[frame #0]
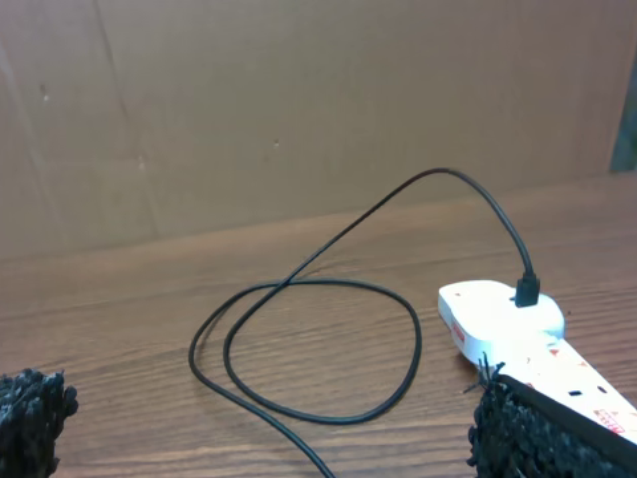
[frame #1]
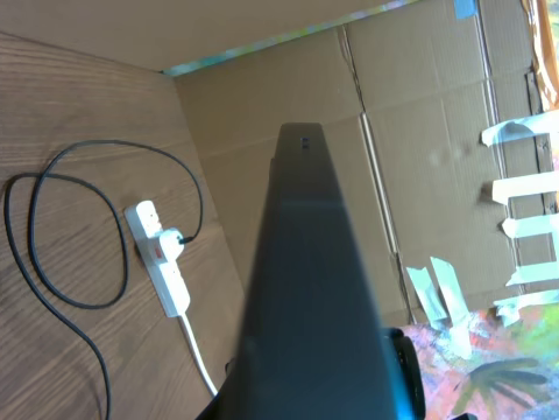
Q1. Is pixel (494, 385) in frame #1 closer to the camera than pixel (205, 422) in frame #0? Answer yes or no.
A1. no

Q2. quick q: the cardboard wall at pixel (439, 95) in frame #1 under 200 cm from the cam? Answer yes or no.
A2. yes

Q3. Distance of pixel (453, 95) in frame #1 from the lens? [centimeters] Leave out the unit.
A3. 88.4

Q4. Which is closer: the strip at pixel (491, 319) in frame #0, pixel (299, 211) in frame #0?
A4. strip at pixel (491, 319) in frame #0

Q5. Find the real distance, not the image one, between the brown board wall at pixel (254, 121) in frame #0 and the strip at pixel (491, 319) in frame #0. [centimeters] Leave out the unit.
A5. 39.5

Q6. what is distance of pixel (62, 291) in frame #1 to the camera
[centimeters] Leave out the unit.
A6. 46.9

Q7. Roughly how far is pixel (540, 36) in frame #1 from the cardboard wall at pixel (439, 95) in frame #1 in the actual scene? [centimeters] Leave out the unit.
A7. 25.3

